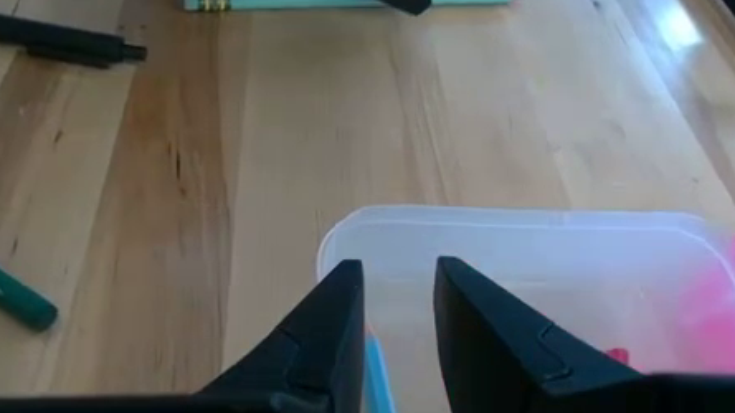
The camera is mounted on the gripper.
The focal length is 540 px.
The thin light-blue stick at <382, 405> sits 57 mm from the gripper's fingertips.
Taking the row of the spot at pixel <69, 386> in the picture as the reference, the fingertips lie above it.
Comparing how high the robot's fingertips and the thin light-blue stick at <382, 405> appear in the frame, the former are higher.
